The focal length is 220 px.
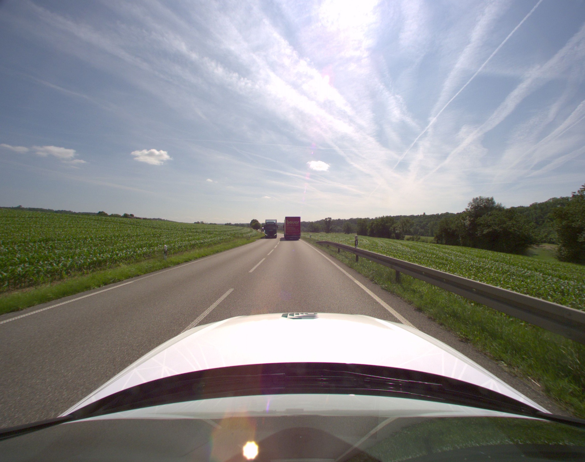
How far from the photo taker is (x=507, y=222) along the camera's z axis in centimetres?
4181

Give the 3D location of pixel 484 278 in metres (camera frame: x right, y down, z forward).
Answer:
(11.54, 2.96, 13.42)

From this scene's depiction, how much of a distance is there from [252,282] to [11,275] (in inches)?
391

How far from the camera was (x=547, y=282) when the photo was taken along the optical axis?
486 inches

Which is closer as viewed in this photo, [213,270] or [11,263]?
[213,270]

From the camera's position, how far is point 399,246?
3659 cm

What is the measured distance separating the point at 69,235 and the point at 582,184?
54869mm

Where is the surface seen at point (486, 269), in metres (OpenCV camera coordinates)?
(14.16, 2.92, 16.29)

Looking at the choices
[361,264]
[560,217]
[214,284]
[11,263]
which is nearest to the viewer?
[214,284]

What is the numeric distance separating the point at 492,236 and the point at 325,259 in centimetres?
5356

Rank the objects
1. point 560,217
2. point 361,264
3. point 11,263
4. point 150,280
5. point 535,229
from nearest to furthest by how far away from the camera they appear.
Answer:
1. point 150,280
2. point 361,264
3. point 11,263
4. point 560,217
5. point 535,229

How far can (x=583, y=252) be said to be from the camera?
90.5ft

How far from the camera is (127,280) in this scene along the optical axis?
709 cm

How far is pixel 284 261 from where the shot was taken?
36.0 feet

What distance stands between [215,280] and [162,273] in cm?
308

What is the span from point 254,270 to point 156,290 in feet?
11.2

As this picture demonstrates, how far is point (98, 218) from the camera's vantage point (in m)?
47.1

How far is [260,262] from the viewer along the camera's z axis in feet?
35.9

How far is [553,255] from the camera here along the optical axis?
32652mm

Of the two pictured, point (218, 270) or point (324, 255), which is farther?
point (324, 255)

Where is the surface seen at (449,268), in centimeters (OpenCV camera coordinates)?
(1081, 274, 1554)

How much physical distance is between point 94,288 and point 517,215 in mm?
63367
